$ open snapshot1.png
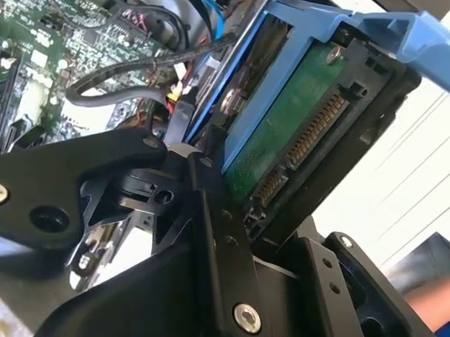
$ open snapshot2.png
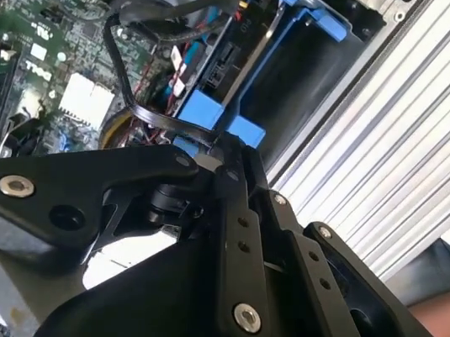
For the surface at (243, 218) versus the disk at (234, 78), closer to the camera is the surface at (243, 218).
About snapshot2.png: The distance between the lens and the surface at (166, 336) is 63 mm.
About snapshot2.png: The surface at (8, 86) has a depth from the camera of 334 mm.
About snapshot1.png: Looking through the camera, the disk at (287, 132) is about 103 mm away.
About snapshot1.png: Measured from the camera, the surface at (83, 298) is 61 mm away.
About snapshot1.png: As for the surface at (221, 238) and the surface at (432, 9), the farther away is the surface at (432, 9).
